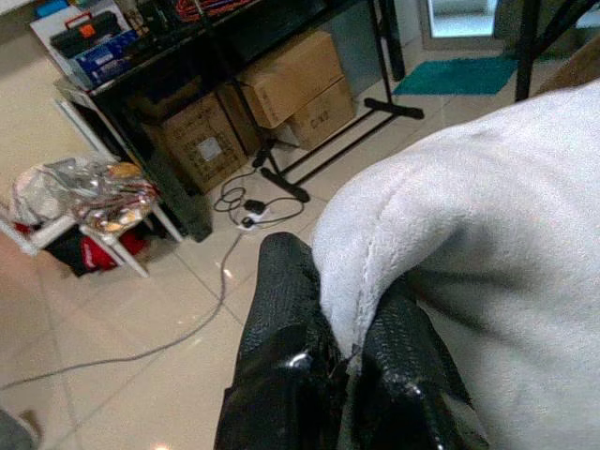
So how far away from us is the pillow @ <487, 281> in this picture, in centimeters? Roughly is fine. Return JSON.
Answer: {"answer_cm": 8}
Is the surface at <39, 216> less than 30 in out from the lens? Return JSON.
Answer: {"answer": false}
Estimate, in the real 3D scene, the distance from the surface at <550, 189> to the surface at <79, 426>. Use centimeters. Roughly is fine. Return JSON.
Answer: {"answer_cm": 138}
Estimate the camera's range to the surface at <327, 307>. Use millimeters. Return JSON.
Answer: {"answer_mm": 66}
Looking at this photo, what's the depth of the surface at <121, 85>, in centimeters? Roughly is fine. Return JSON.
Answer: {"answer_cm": 119}
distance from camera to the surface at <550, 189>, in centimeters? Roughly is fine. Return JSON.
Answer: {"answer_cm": 9}
